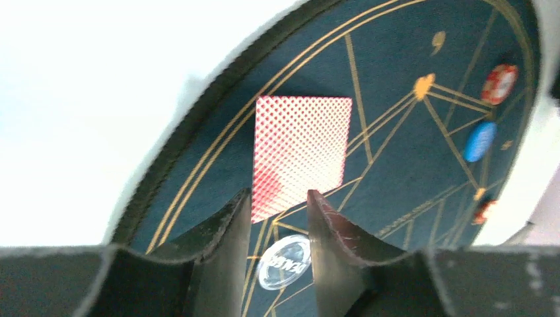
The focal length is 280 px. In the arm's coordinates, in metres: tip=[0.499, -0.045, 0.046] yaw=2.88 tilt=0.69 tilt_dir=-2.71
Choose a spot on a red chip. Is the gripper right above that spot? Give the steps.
Red chip: pixel (502, 77)
Where the gripper would land: (258, 175)
Gap right in the picture ≈ 0.278 m
Gap up in the picture ≈ 0.029 m
Picture right, in the arm's axes = (cos(yaw), sin(yaw)) = (cos(2.88), sin(2.88)) = (-0.966, 0.259)
Picture up, in the arm's axes = (-sin(yaw), cos(yaw)) = (-0.259, -0.966)
Move = gap right × picture right + gap up × picture up = 0.278 × (-0.966, 0.259) + 0.029 × (-0.259, -0.966) = (-0.276, 0.044) m
Goal = tip + move = (0.499, -0.045) + (-0.276, 0.044) = (0.223, -0.001) m
Length of the move = √((-0.276)² + 0.044²) = 0.279 m
Lined up (within 0.02 m)? 0.279 ≥ 0.02, so no
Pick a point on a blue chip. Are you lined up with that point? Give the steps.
Blue chip: pixel (479, 142)
Where the gripper would land: (258, 175)
Gap right in the picture ≈ 0.291 m
Gap up in the picture ≈ -0.048 m, ignoring height (the point only appears above the landing spot because of the viewpoint)
Picture right, in the arm's axes = (cos(yaw), sin(yaw)) = (cos(2.88), sin(2.88)) = (-0.966, 0.259)
Picture up, in the arm's axes = (-sin(yaw), cos(yaw)) = (-0.259, -0.966)
Move = gap right × picture right + gap up × picture up = 0.291 × (-0.966, 0.259) + (-0.048) × (-0.259, -0.966) = (-0.269, 0.122) m
Goal = tip + move = (0.499, -0.045) + (-0.269, 0.122) = (0.230, 0.077) m
Length of the move = √((-0.269)² + 0.122²) = 0.295 m
Lined up (within 0.02 m)? 0.295 ≥ 0.02, so no
